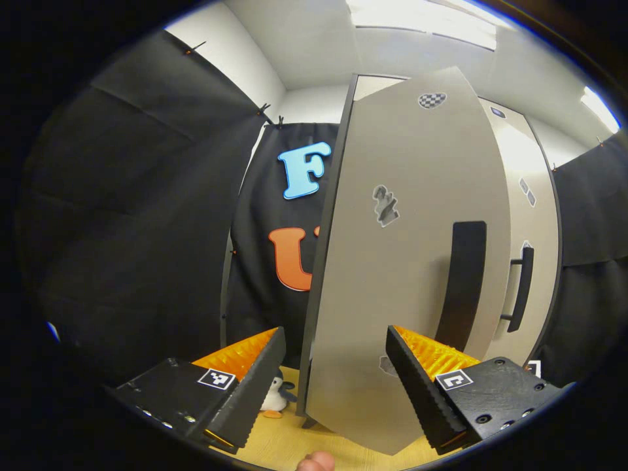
1. Of the two, pixel (347, 123) and pixel (180, 146), which one is farther back?
a. pixel (180, 146)
b. pixel (347, 123)
a
2. how far away is pixel (303, 190) from the camera in this shot
a. 39 inches
b. 65 inches
c. 178 inches
d. 108 inches
a
3. Depth to pixel (341, 98), please.
a. 84 inches
b. 57 inches
b
